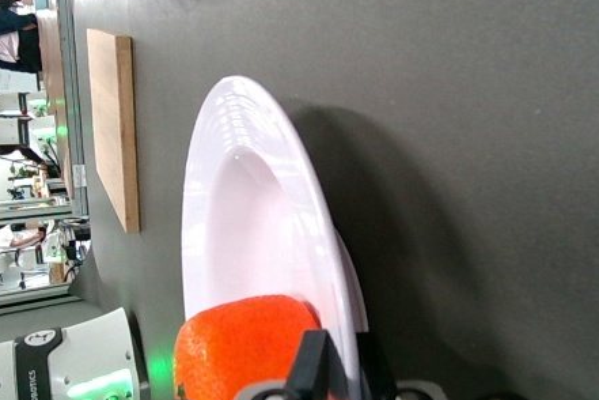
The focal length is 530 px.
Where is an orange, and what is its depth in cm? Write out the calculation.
Position in the image: (237, 351)
Endpoints: (176, 385), (309, 306)
Size in pixels = √((309 − 176)² + (385 − 306)²) = 155 px
Actual size ≈ 6.0 cm
Depth = focal length × actual size ÷ size in pixels = 530 × 6.0 ÷ 155 = 20.5 cm
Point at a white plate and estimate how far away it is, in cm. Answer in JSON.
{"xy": [242, 248], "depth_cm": 27.7}
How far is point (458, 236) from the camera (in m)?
0.16
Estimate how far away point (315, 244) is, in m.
0.15
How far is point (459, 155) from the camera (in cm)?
15.6
